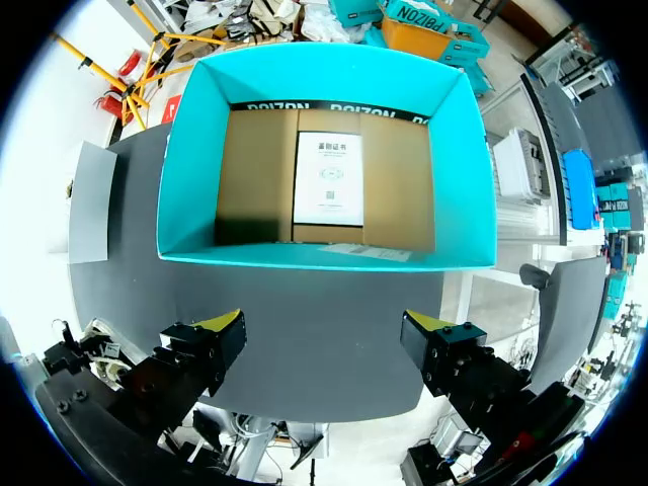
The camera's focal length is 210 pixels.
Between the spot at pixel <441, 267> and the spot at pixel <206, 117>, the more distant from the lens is the spot at pixel <206, 117>.
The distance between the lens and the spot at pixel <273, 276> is 35.0 centimetres.
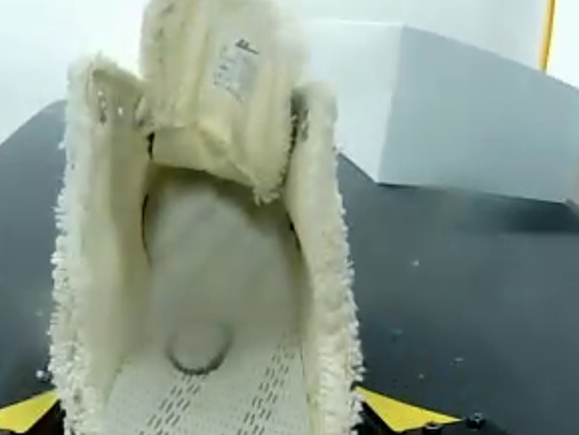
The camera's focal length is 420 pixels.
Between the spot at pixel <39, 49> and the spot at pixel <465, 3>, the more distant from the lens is the spot at pixel <465, 3>.
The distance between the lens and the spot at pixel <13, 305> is 15.3 centimetres.
